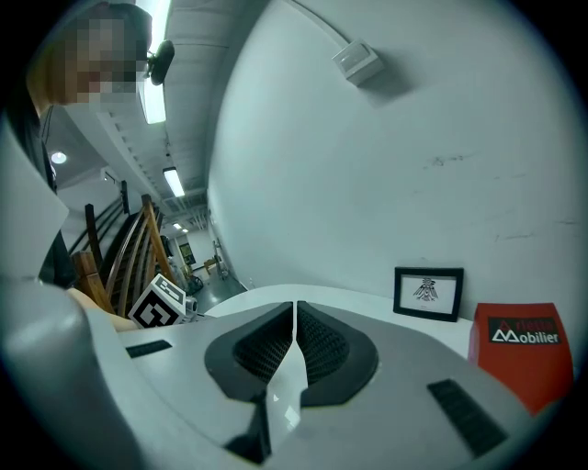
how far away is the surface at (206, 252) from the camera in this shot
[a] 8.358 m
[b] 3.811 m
b
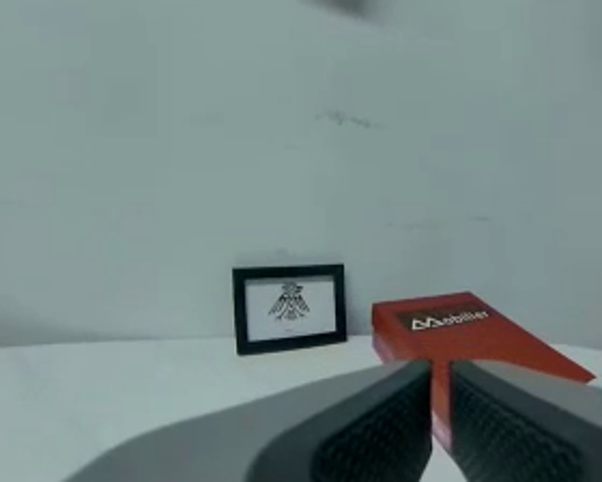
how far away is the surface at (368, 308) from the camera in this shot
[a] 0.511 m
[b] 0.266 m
a
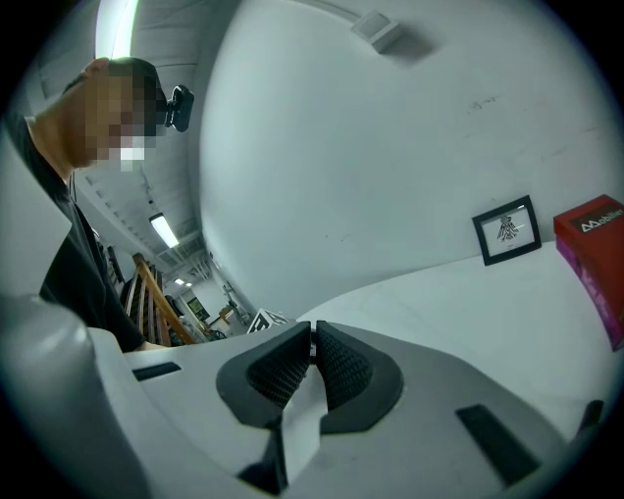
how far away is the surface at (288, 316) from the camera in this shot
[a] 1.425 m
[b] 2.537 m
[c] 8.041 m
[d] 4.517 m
a
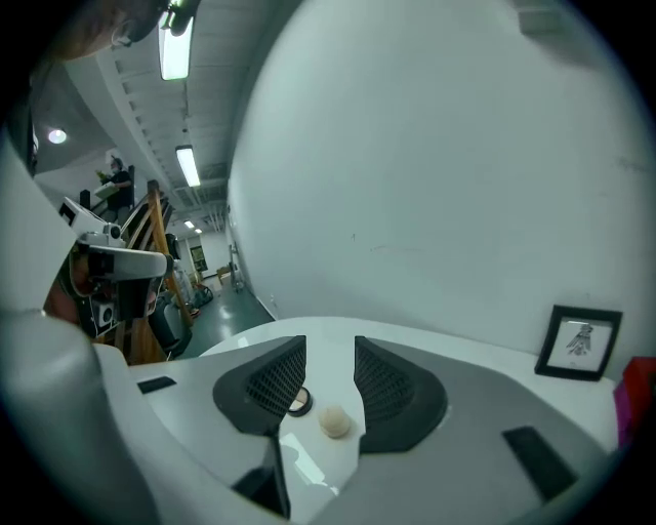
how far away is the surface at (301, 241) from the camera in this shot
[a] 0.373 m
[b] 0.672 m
b
